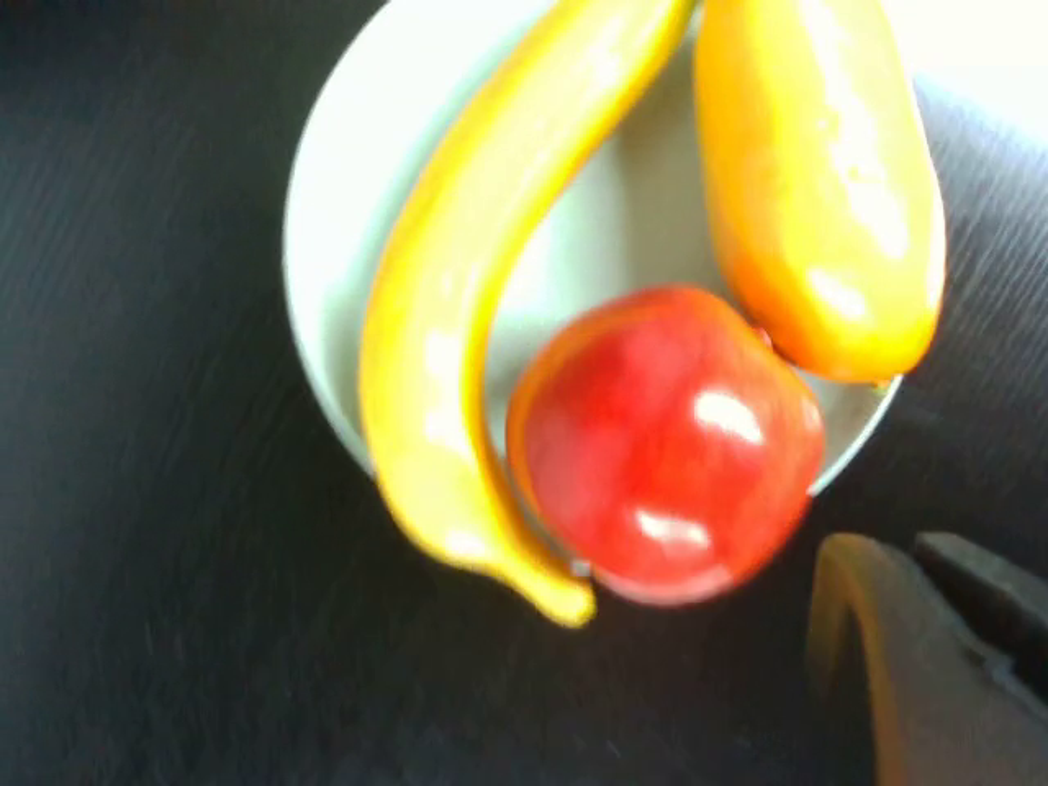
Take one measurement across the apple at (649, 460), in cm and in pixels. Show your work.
Physical span ~ 7.1 cm
Opposite edges: (565, 545), (766, 345)
Span in the image = sqrt((766 - 565)**2 + (545 - 345)**2) = 284 px
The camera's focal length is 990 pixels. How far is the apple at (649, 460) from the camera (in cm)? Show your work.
Depth = focal length * physical span / span in the image = 990 * 7.1 / 284 = 24.8 cm
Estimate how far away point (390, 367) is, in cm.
27.6
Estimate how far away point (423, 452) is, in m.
0.276
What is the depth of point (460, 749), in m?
0.319
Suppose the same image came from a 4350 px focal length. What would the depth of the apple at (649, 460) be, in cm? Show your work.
Depth = focal length * physical span / span in the image = 4350 * 7.1 / 284 = 108.8 cm
